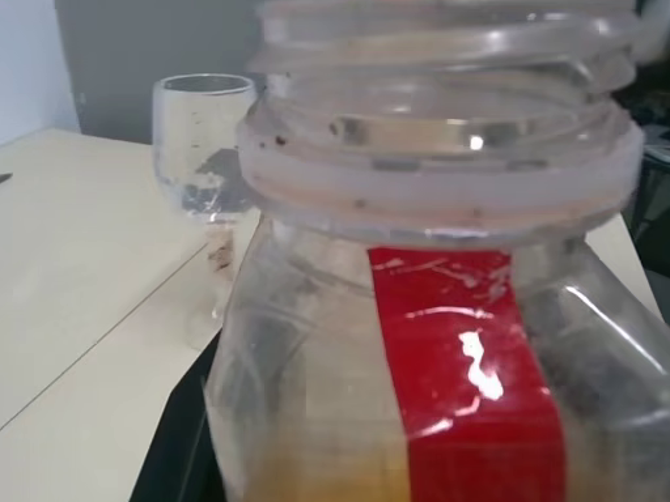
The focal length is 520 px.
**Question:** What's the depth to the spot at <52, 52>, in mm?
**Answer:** Approximately 742 mm.

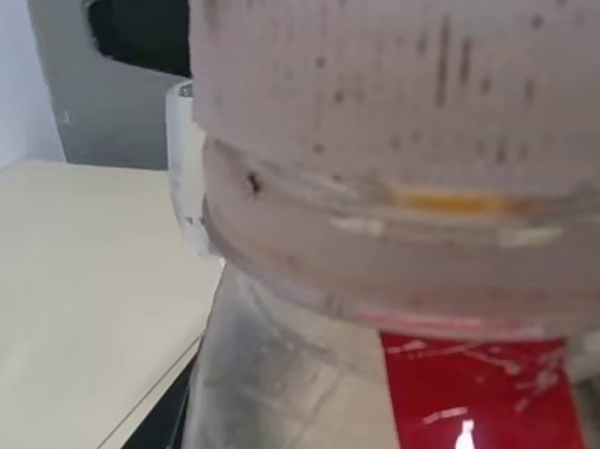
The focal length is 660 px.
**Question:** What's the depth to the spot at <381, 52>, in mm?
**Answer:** Approximately 53 mm.

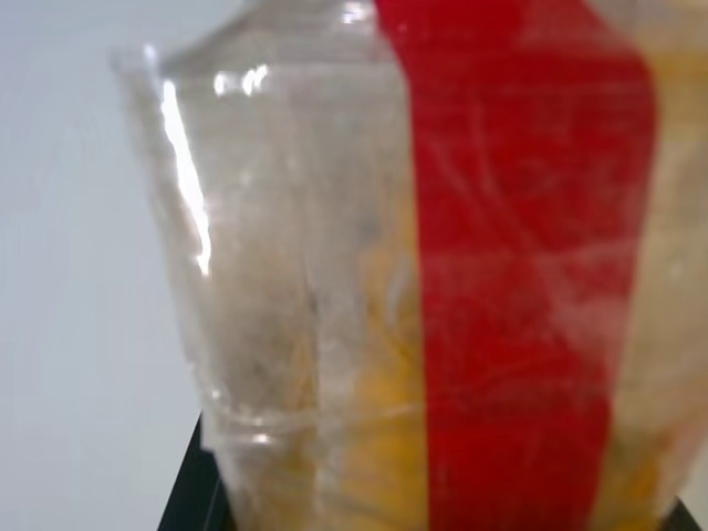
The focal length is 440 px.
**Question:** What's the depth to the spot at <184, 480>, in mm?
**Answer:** Approximately 65 mm.

